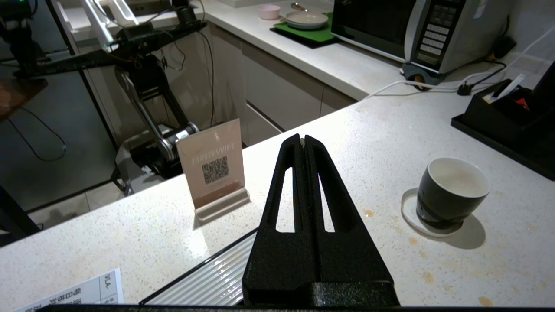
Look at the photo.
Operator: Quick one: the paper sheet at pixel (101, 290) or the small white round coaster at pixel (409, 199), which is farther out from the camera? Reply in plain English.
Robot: The small white round coaster.
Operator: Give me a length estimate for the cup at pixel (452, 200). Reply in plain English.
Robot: Roughly 0.119 m at its longest.
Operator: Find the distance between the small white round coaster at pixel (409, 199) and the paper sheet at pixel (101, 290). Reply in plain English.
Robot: They're about 0.514 m apart.
